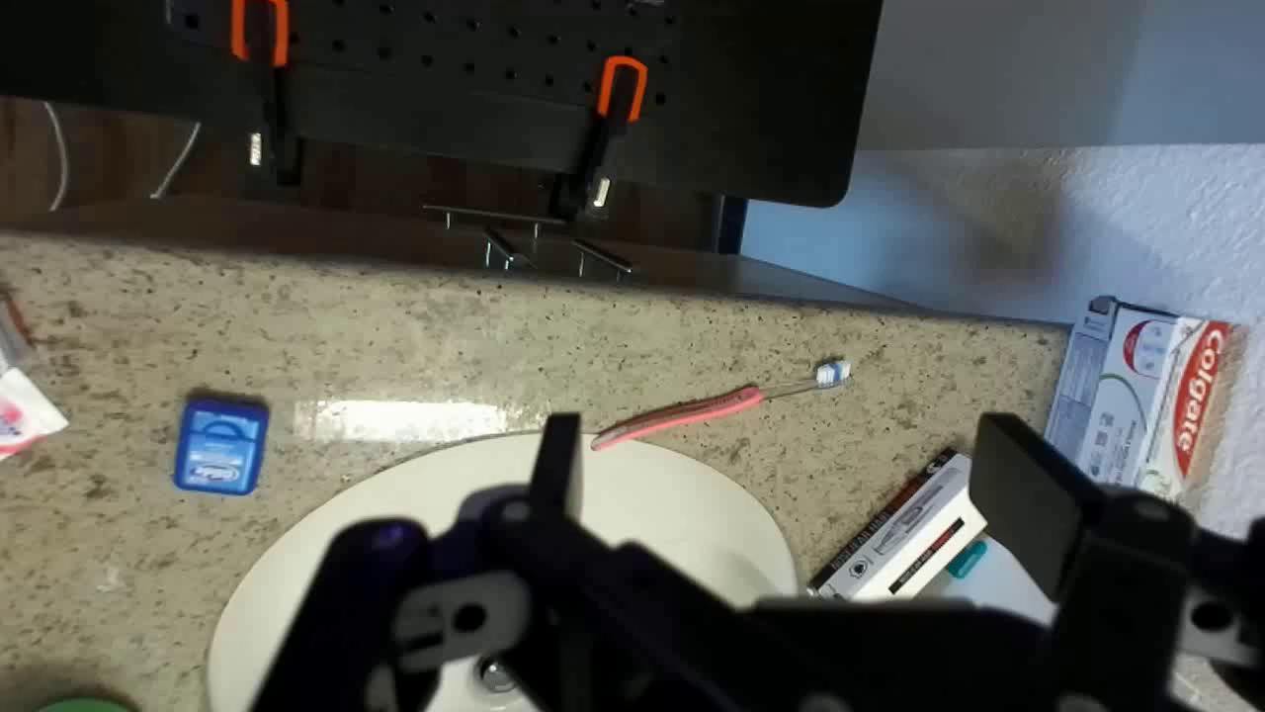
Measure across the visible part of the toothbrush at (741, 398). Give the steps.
Real span ≈ 19.7 cm
Edges: (593, 440), (850, 369)
Span in pixels = √((850 − 593)² + (440 − 369)²) = 267 px
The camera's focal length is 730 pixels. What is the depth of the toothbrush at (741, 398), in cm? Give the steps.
Distance = focal length × real span / span in pixels = 730 × 19.7 / 267 = 53.9 cm
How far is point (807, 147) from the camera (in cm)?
55.1
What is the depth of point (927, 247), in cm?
78.2
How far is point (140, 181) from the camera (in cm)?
112.5
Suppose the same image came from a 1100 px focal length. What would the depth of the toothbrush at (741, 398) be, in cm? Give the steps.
Distance = focal length × real span / span in pixels = 1100 × 19.7 / 267 = 81.2 cm
